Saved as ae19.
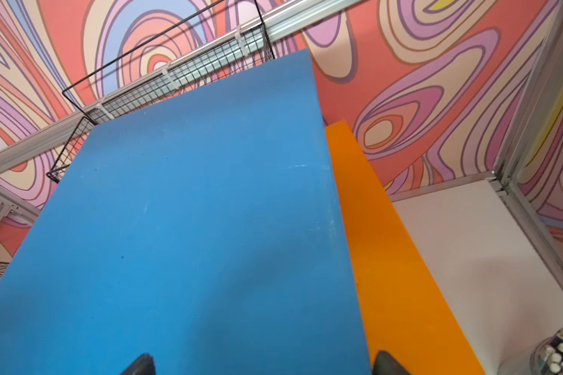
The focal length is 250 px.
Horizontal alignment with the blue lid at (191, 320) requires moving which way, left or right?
Should be left.
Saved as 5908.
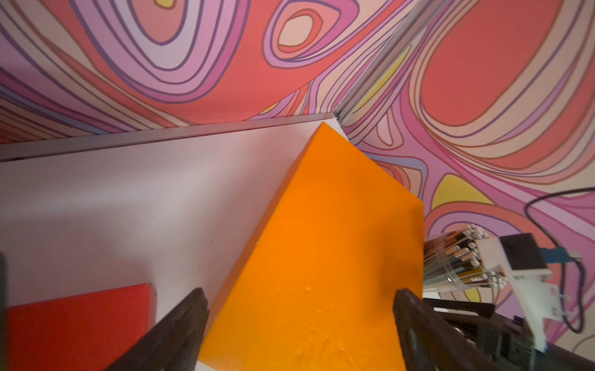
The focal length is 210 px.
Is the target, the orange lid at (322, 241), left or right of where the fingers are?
Confirmed: right.
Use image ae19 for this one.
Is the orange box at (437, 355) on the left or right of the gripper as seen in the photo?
It's right for the orange box at (437, 355).
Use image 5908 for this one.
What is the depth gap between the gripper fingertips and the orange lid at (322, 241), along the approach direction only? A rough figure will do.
14cm.
